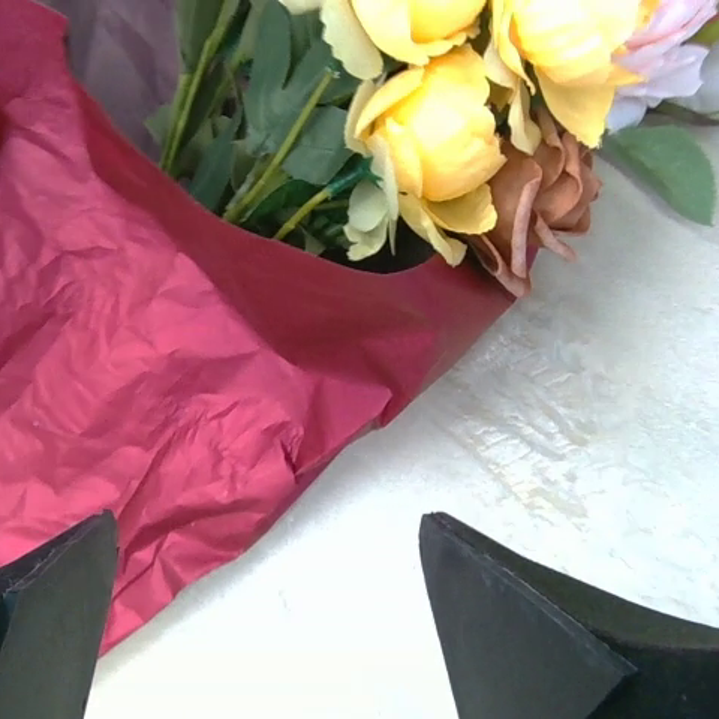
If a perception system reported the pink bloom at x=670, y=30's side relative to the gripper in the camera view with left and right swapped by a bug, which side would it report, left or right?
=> Left
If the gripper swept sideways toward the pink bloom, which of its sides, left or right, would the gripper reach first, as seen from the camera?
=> Left
